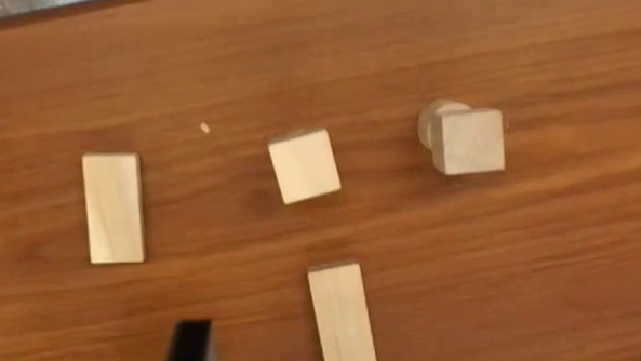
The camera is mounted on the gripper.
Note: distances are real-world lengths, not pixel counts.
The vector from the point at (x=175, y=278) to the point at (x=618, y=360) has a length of 27.1 centimetres.
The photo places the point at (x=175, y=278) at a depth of 46.0 centimetres.
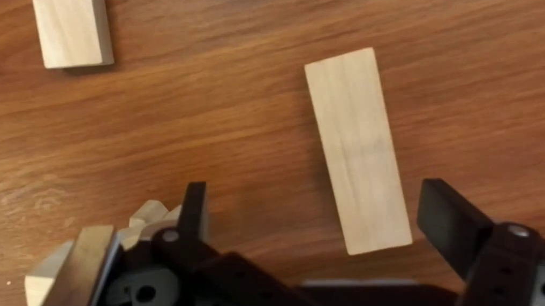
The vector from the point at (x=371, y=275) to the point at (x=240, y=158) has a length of 9.3 centimetres.
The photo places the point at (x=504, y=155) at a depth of 19.2 centimetres.
